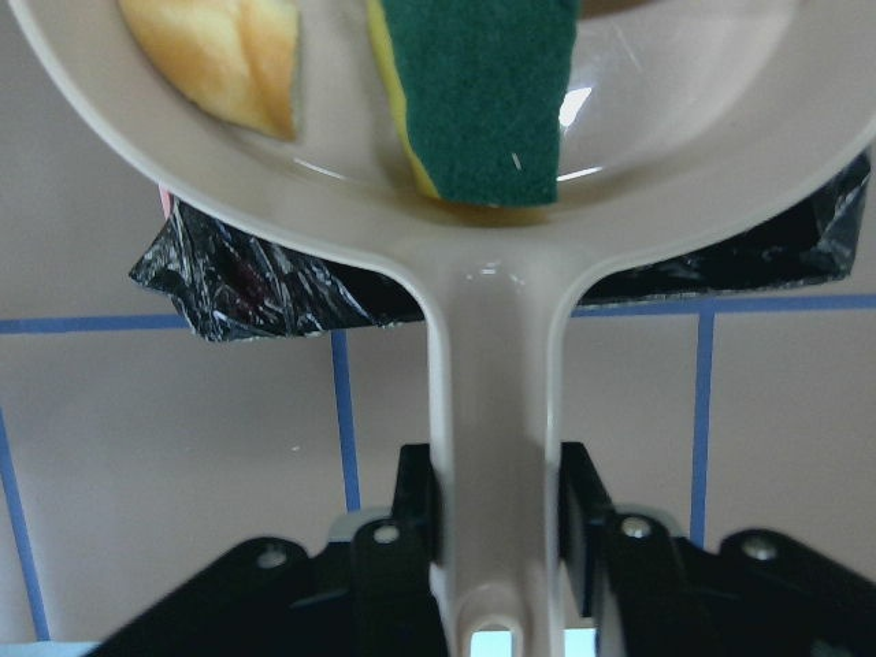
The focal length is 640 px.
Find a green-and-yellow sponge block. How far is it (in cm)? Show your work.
Position in the image: (472, 69)
Edge pixels: (390, 103), (560, 103)
Span in the image = 560 - 390 = 170 px
Actual span: about 5.0 cm
Depth = focal length * actual span / span in the image = 640 * 5.0 / 170 = 18.8 cm
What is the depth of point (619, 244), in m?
0.164
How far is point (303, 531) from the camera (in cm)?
44.8
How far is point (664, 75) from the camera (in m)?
0.201
